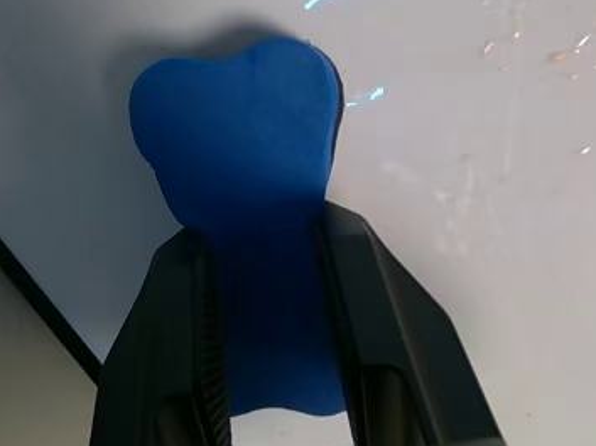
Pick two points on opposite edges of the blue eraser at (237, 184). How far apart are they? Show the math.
Real size ≈ 7.6 cm
Edges: (237, 51), (237, 414)
Size in pixels = 414 − 51 = 363 px
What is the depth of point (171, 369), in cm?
9.3
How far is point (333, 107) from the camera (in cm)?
12.9
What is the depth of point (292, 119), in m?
0.125
